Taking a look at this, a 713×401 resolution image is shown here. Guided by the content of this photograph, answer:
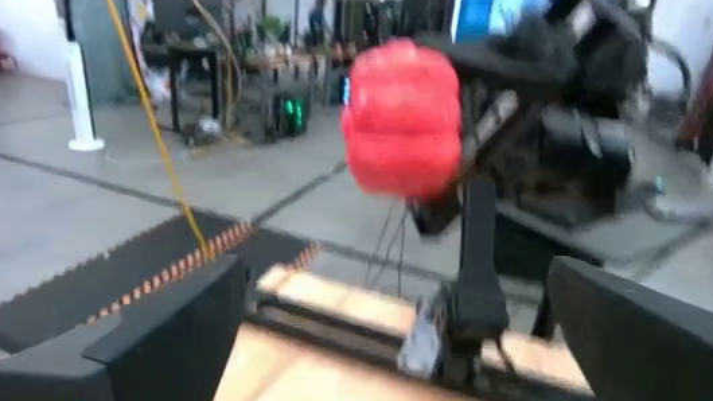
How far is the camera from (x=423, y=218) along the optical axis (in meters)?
0.315

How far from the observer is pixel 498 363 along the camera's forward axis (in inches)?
25.55

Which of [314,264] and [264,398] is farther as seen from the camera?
[314,264]

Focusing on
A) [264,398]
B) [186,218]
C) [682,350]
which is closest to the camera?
[682,350]

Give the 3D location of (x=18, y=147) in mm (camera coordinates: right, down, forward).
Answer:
(-3128, -490, 4008)

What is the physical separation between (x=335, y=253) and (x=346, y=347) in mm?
2090

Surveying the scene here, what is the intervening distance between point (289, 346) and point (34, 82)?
22.670 ft

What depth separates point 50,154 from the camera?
389.9 centimetres

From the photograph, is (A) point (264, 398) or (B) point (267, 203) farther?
(B) point (267, 203)

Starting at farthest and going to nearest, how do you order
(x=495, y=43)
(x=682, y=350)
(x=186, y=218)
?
(x=186, y=218) → (x=495, y=43) → (x=682, y=350)

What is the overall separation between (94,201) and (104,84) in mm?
2812

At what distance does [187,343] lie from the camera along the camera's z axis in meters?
0.077

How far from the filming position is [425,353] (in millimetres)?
648

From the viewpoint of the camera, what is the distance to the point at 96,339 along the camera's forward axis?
66mm

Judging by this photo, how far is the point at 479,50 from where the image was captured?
228 millimetres

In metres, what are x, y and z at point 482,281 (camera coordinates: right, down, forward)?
(0.168, 0.109, 0.580)

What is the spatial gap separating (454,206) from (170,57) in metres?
4.834

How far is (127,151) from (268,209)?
1.873 metres

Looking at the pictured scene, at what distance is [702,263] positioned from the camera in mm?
3040

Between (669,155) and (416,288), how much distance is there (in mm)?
4123

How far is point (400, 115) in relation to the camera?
0.654ft

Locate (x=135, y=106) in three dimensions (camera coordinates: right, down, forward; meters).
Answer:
(-2.844, -1.200, 5.601)

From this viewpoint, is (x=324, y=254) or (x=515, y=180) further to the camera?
(x=324, y=254)
